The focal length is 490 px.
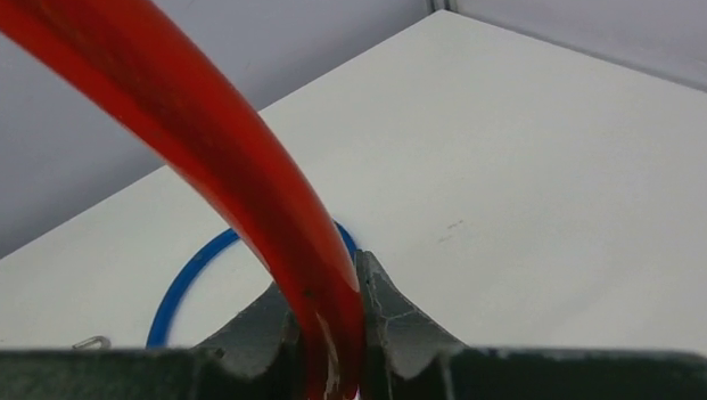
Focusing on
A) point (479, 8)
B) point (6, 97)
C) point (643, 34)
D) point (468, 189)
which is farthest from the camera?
point (479, 8)

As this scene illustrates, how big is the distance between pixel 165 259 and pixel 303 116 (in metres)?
0.226

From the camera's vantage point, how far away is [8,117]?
518 mm

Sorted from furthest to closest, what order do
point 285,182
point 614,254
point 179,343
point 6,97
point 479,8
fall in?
point 479,8 > point 6,97 > point 179,343 > point 614,254 > point 285,182

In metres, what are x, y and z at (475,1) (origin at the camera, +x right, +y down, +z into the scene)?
(0.160, -0.261, 0.652)

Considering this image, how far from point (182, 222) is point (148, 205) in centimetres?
6.9

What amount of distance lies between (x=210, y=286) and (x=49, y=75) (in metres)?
0.309

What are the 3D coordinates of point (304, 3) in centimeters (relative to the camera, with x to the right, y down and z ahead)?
(-6.2, -24.6, 61.8)

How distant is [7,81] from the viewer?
0.502 m

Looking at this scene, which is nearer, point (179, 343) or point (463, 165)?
point (179, 343)

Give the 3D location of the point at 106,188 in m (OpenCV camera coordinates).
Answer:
(-0.310, -0.014, 0.606)

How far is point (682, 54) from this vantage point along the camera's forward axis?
0.450 metres

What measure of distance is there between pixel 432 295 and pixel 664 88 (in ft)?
0.931

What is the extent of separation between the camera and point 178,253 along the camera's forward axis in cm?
46.3

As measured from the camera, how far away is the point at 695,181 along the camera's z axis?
0.354m

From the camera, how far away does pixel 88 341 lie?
0.408 metres

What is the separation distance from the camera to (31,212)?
576 mm

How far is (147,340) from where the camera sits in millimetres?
395

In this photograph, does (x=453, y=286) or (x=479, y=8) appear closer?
(x=453, y=286)

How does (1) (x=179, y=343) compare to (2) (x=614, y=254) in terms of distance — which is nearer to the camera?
(2) (x=614, y=254)

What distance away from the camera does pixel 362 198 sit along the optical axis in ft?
1.453

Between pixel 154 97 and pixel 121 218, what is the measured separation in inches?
20.96

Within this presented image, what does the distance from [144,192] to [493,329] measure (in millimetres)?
420
